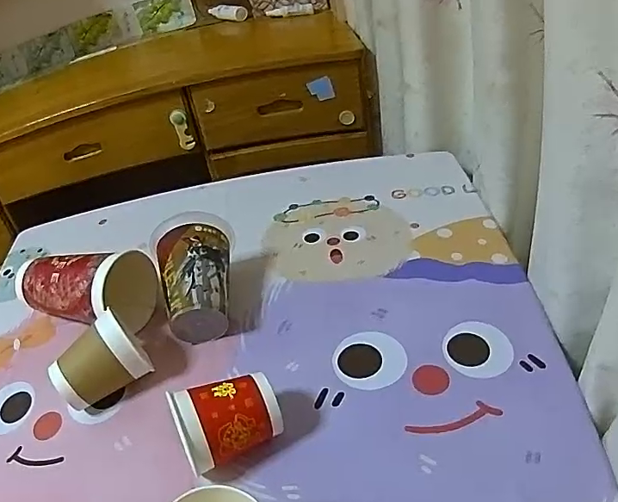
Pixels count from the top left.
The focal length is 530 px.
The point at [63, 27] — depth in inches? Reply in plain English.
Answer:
The camera sees the point at [63, 27] at a depth of 75.5 in.
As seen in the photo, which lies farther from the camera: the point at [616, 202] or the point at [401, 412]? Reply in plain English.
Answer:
Of the pair the point at [616, 202] and the point at [401, 412], the one farther out is the point at [401, 412].
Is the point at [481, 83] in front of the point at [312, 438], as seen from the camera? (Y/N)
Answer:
N
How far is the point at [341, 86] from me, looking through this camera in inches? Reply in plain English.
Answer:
From the viewpoint of this photo, the point at [341, 86] is 54.5 in away.
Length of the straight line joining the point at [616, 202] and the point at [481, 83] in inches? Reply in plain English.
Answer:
Taking depth into account, the point at [616, 202] and the point at [481, 83] are 13.6 in apart.
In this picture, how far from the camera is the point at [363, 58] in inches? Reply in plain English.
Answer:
From the viewpoint of this photo, the point at [363, 58] is 52.5 in away.
